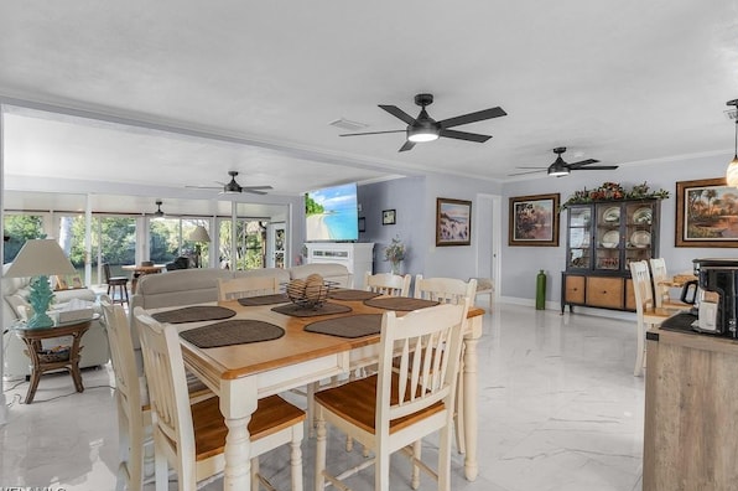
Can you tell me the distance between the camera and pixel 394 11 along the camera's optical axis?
1.88m

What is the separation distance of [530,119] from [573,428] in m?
2.58

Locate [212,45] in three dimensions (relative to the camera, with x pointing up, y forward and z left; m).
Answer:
(1.17, 2.24, 0.91)

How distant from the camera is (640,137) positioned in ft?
13.4

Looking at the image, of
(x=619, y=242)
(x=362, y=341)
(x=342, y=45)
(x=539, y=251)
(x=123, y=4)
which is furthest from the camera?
(x=539, y=251)

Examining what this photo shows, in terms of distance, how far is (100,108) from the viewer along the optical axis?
128 inches

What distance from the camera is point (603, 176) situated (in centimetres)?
580

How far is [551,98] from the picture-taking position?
299cm

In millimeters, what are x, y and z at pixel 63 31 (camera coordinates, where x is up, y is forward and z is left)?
(1158, 2098, 1653)

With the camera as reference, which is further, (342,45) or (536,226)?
(536,226)

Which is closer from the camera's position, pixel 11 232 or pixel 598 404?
pixel 598 404

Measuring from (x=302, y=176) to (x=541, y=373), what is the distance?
5.16m

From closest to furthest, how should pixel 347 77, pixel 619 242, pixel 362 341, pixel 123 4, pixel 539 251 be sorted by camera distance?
pixel 362 341
pixel 123 4
pixel 347 77
pixel 619 242
pixel 539 251

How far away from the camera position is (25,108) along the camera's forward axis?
2.97m

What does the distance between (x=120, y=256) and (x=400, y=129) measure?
7.62m

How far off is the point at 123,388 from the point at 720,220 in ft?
20.7

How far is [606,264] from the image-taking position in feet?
18.2

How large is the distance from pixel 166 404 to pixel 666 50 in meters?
3.12

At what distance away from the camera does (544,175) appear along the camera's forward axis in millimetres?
6379

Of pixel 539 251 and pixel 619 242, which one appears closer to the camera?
pixel 619 242

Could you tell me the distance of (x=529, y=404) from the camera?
2.80 metres

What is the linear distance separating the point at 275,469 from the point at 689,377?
2.00 metres

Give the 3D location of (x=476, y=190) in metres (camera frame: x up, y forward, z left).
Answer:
(0.99, 6.79, -1.92)
